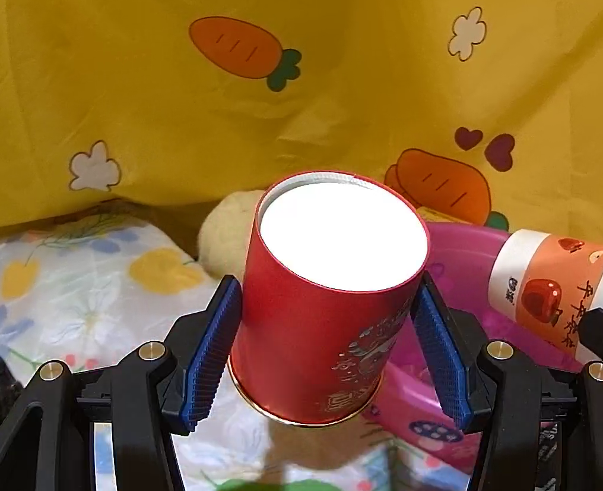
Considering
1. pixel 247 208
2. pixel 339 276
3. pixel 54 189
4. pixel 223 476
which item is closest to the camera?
pixel 339 276

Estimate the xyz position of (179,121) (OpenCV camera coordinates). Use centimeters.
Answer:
(-16.0, -15.5, 43.0)

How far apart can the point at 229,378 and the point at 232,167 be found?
0.327 meters

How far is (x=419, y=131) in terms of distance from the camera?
1.427 feet

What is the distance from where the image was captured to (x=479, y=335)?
8.3 cm

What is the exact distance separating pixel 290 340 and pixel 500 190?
0.419m

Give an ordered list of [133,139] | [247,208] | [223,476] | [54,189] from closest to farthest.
[223,476] → [54,189] → [133,139] → [247,208]

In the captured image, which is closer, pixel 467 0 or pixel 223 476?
pixel 223 476

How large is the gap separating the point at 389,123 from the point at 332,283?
450 mm

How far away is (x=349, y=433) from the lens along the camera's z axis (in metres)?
0.230

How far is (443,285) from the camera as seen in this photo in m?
0.368

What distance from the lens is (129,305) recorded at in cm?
31.7

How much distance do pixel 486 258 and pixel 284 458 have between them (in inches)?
10.69

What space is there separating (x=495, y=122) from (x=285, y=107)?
30.3 centimetres

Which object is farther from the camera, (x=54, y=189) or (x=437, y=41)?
(x=437, y=41)

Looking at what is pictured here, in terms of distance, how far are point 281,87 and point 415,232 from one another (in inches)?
17.87

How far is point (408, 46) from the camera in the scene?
41.5 cm

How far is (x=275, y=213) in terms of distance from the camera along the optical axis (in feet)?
0.341

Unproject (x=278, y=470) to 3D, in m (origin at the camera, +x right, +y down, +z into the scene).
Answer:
(-0.018, 0.151, 0.208)

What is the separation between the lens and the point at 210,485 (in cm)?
19.4

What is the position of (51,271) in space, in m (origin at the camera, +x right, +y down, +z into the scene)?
(-0.273, 0.039, 0.329)

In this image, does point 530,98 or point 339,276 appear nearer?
point 339,276

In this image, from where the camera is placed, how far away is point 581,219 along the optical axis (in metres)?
0.341
